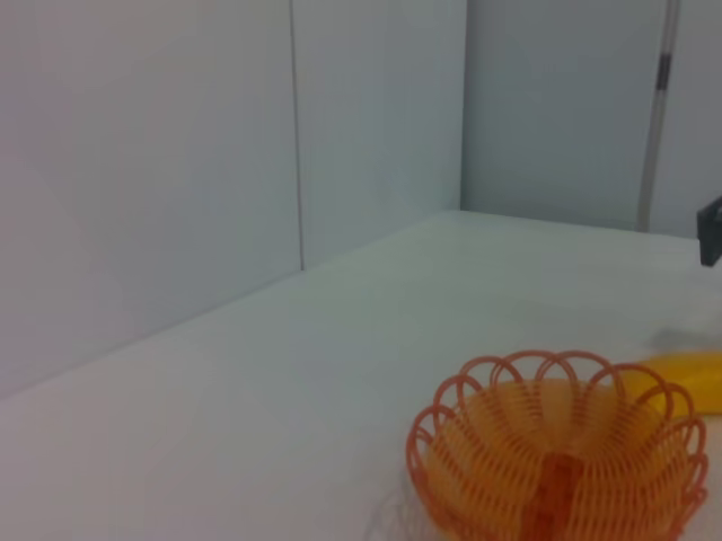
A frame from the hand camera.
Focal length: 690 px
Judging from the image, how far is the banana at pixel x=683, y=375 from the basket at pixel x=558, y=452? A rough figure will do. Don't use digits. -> Ten centimetres
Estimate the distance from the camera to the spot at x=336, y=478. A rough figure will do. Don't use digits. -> Thirty-seven centimetres
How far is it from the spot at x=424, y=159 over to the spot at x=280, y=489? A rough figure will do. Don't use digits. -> Sixty centimetres
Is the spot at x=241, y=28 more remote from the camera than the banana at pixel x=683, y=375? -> Yes
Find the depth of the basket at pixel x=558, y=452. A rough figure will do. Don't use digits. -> Thirty-seven centimetres
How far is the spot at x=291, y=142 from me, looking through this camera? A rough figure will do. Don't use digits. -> Sixty-five centimetres
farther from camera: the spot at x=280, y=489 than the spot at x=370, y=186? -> No
